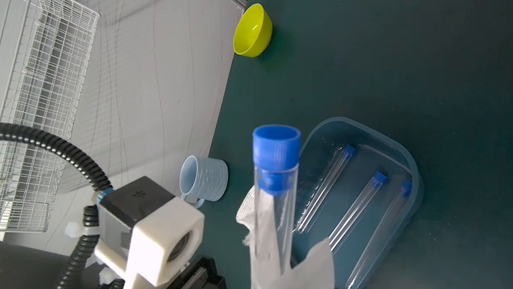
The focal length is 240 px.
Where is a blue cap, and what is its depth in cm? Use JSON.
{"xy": [276, 139], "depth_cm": 7.9}
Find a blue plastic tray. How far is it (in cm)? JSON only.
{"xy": [381, 154], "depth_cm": 34.2}
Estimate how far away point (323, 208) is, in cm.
39.2
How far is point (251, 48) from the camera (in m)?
0.56
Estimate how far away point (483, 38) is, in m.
0.29
